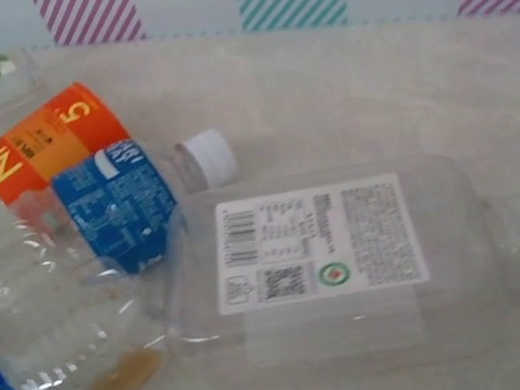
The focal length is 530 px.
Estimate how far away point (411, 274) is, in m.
0.208
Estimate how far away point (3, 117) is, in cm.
32.8
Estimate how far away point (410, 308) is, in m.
0.207
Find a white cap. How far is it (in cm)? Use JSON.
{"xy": [210, 149], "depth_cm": 28.0}
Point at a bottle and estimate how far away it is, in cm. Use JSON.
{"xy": [322, 268], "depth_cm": 21.5}
